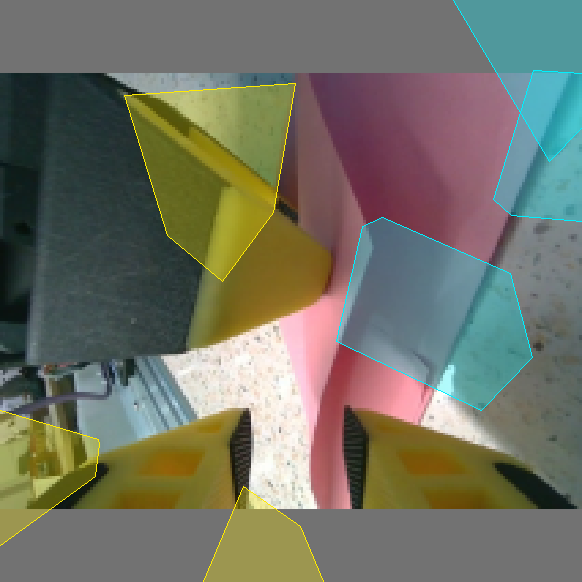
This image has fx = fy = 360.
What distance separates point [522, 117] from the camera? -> 79 millimetres or so.
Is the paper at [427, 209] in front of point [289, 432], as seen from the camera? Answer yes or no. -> yes
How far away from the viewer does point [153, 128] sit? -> Its depth is about 59 millimetres.
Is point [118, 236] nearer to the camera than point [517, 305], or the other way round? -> Point [118, 236] is closer.
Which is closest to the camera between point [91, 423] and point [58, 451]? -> Point [91, 423], I think.
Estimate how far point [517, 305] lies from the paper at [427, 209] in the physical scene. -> Somewhere around 34 millimetres.
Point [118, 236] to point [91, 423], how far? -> Roughly 745 millimetres in a straight line.
